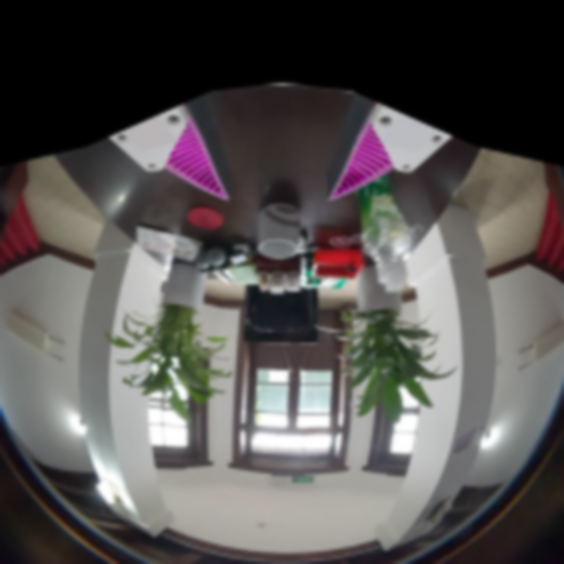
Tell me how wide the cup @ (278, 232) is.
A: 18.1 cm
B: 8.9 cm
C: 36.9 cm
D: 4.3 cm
B
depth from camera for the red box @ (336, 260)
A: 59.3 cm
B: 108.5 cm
A
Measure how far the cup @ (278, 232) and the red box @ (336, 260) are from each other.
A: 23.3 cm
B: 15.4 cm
A
